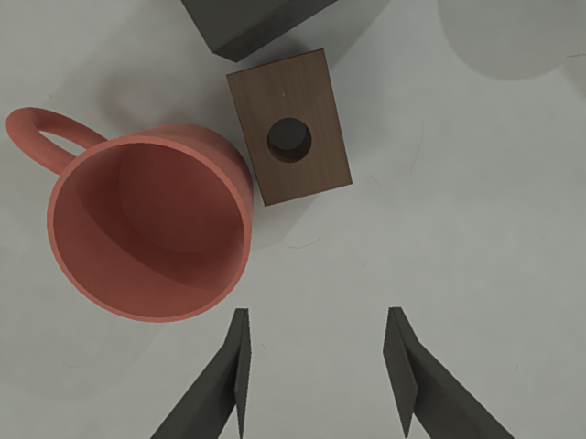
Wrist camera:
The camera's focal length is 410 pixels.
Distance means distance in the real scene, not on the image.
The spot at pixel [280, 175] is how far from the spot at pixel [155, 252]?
8.8 centimetres

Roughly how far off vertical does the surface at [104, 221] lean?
2 degrees

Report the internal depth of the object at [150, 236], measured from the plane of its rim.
6.4 centimetres

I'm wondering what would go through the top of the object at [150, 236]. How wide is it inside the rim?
7.4 centimetres

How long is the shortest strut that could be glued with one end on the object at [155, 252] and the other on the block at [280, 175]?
0.5 centimetres

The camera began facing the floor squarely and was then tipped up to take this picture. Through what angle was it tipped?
19 degrees

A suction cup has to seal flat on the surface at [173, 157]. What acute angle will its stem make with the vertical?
0 degrees

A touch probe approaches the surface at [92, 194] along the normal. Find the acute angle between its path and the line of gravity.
88 degrees

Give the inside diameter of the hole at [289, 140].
2.0 centimetres

